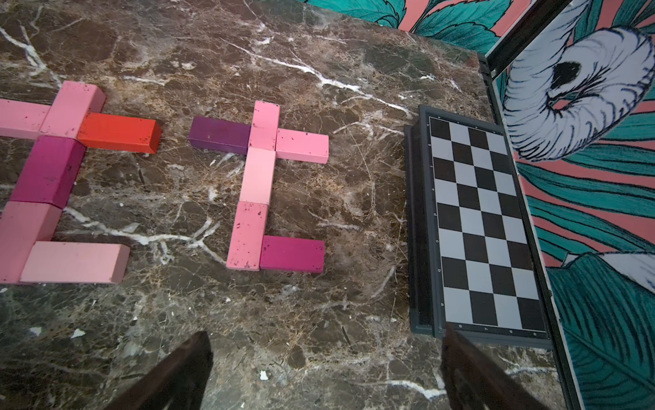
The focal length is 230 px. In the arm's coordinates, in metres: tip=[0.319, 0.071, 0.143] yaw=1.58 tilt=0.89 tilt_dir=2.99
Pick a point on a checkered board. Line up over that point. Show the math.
Checkered board: pixel (478, 220)
Going straight down, the gripper lands at: (298, 328)
Offset right in the image ≈ 0.190 m
Offset up in the image ≈ 0.102 m
Image right, in the arm's axes = (cos(yaw), sin(yaw)) = (cos(1.58), sin(1.58)) = (-0.009, 1.000)
Image up, in the arm's axes = (-sin(yaw), cos(yaw)) = (-1.000, -0.009)
Move = offset right × image right + offset up × image up = 0.190 × (-0.009, 1.000) + 0.102 × (-1.000, -0.009) = (-0.104, 0.189) m
Target = tip + move = (0.319, 0.071) + (-0.104, 0.189) = (0.215, 0.260) m
Distance to move = √((-0.104)² + 0.189²) = 0.216 m
Lined up before moving (within 0.02 m)? 0.216 ≥ 0.02, so no
